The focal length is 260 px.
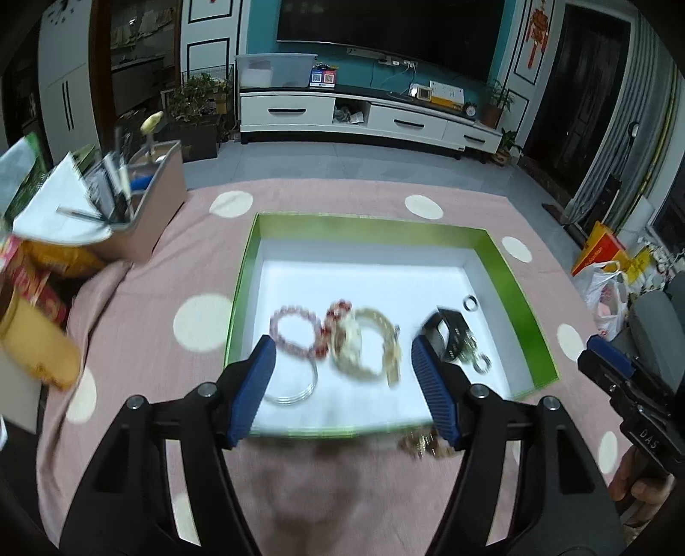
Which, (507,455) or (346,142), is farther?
(346,142)

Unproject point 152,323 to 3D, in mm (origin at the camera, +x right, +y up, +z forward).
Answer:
(-207, -58, 228)

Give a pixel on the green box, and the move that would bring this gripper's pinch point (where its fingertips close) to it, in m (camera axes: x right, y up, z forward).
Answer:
[497, 252], offset (0.185, 0.056, 0.144)

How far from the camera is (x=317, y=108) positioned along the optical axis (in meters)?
1.445

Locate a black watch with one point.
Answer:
(450,332)

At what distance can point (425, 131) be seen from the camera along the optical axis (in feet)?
5.451

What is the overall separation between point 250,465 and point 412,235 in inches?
11.31

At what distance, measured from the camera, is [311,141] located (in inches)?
65.72

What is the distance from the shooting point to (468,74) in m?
1.505

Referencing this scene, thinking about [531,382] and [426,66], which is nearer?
[531,382]

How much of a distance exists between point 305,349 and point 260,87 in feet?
5.484

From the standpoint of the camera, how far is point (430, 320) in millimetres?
253

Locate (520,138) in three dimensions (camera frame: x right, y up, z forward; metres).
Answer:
(1.864, 1.386, 2.028)

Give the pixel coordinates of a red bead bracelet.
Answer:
(336, 319)

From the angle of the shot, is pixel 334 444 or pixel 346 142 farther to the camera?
pixel 346 142

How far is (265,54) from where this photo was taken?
3.659ft

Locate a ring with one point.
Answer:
[471,303]

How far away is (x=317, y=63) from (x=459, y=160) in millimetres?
1348

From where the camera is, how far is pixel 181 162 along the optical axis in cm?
33.2

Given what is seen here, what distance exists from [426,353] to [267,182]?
399 millimetres

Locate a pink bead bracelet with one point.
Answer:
(296, 327)

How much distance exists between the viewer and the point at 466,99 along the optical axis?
5.644 feet

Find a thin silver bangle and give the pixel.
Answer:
(296, 391)
